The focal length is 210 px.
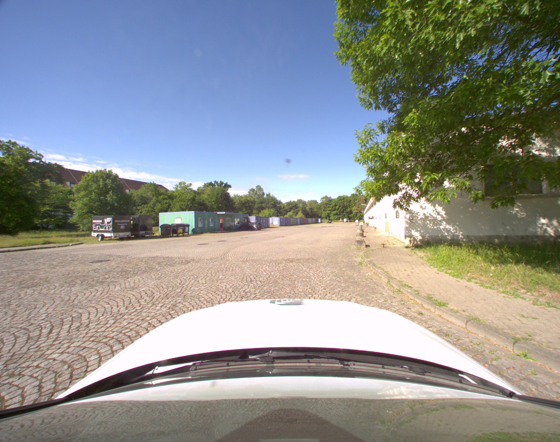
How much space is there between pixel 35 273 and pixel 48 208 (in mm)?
52668

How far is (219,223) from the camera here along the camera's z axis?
32765 millimetres

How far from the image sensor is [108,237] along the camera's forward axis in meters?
19.2

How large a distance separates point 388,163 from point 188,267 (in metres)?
7.29

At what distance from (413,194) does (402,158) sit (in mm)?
1838

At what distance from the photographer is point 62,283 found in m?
5.50

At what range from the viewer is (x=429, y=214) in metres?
9.29

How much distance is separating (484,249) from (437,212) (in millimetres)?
3173

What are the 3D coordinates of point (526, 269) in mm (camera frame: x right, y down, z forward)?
(5097, 1042, 4401)

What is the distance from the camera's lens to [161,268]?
7147mm

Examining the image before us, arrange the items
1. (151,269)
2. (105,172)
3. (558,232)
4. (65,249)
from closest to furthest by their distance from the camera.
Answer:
(151,269)
(558,232)
(65,249)
(105,172)

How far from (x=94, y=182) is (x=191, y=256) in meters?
47.3

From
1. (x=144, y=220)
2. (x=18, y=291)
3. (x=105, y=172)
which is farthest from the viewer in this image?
(x=105, y=172)

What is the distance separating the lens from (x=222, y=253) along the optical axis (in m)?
10.5

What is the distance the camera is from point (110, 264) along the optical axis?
8148mm

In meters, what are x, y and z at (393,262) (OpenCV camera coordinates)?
(3.46, 1.33, 6.59)

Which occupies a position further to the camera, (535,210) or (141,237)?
(141,237)

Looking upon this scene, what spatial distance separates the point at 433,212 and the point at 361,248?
3432mm

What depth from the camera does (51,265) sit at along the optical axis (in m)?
8.40

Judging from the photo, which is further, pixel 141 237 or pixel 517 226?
pixel 141 237

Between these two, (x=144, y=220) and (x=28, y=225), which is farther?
(x=28, y=225)

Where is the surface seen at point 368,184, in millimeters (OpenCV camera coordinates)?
(2841, -1163, 7062)

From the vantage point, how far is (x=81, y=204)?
3686 cm
